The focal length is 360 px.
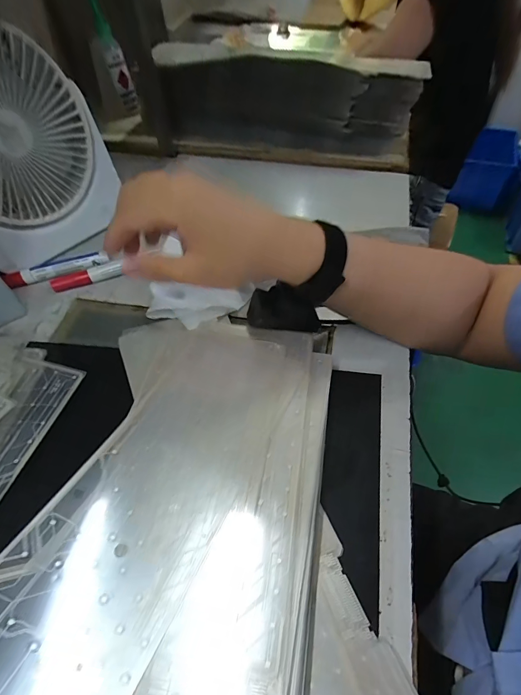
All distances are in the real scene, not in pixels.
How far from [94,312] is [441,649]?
53.8 cm

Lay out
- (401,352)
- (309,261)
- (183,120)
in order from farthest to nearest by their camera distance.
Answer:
(183,120)
(401,352)
(309,261)

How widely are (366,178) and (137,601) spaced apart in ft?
2.097

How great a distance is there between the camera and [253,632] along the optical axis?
0.607 ft

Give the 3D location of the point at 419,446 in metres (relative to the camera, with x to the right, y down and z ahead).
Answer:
(0.303, 0.192, 0.632)

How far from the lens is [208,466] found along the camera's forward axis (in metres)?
0.259

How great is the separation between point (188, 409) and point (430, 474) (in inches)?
21.29

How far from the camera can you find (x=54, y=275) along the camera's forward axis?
47.2 centimetres

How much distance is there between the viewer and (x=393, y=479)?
0.275 metres

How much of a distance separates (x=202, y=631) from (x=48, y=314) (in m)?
0.380

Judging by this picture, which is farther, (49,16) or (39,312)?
(49,16)

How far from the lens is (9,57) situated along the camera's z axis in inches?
16.29

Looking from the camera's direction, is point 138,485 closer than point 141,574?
No

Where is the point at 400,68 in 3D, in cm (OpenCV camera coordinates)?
(22.3, -41.5, 64.0)

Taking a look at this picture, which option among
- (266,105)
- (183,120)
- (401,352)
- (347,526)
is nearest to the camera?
(347,526)

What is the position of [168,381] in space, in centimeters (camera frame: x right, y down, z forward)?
(-7.7, 3.4, 31.3)

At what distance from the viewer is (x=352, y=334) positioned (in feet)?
1.281

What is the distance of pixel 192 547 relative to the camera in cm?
22.2

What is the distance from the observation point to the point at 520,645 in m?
0.240

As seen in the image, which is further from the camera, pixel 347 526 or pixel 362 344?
pixel 362 344

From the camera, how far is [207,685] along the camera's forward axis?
17.1 centimetres

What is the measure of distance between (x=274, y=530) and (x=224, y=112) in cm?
70.4

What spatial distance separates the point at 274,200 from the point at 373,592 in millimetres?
636
